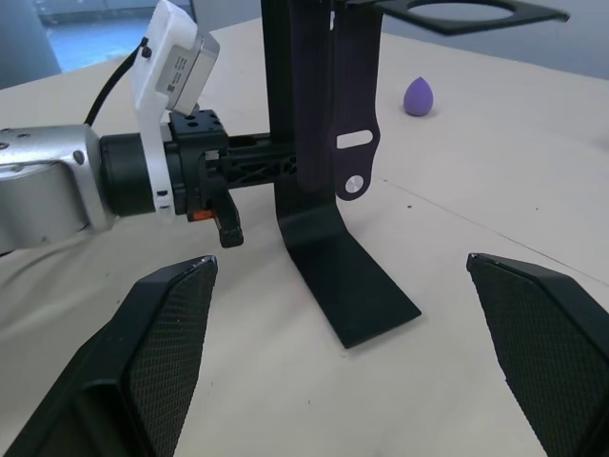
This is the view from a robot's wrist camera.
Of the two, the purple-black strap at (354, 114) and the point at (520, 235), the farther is the point at (520, 235).
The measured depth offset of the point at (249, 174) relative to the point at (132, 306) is 15.4 cm.
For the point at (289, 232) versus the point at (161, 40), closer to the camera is the point at (161, 40).
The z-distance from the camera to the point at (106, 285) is 26.9 cm.
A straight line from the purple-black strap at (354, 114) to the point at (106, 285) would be 21.4 cm long.
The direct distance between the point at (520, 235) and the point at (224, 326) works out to 24.0 cm.
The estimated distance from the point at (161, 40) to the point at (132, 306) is 14.6 cm.
